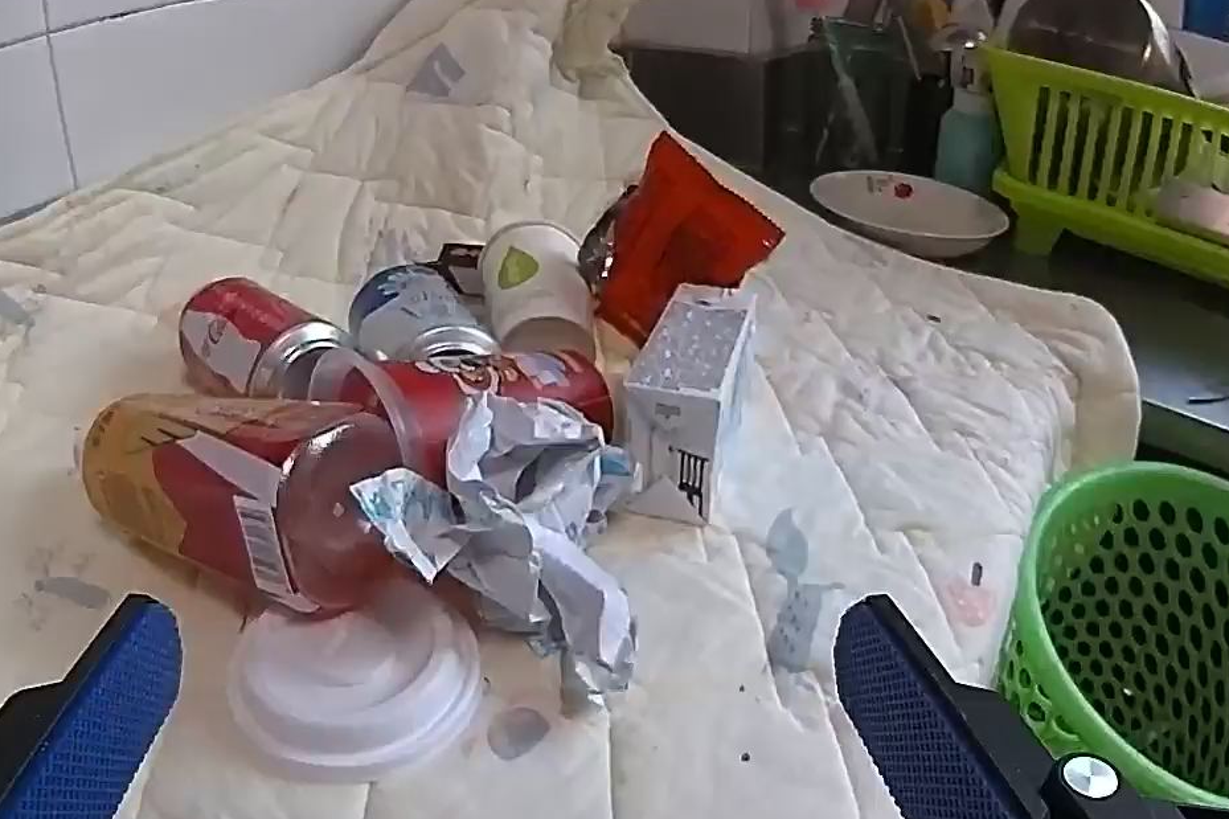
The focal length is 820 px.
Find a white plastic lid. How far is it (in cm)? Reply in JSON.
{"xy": [365, 691], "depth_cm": 25.4}
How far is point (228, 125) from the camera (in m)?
0.511
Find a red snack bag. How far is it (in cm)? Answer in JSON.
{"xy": [681, 225], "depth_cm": 39.8}
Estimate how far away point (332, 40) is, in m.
0.592
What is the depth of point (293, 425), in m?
0.268
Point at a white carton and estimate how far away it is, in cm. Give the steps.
Position in the image: (688, 375)
Edges: (625, 388), (737, 412)
Size in the image = sqrt((737 - 625)^2 + (412 - 388)^2) = 115 px
Physical size ≈ 4.6 cm
Distance = focal length * physical size / size in the image = 820 * 4.6 / 115 = 32.8 cm
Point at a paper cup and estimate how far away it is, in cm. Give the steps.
Position in the image: (535, 286)
Edges: (486, 301), (587, 285)
Size in the image = sqrt((587 - 486)^2 + (301 - 285)^2) = 102 px
Physical size ≈ 5.5 cm
Distance = focal length * physical size / size in the image = 820 * 5.5 / 102 = 44.2 cm
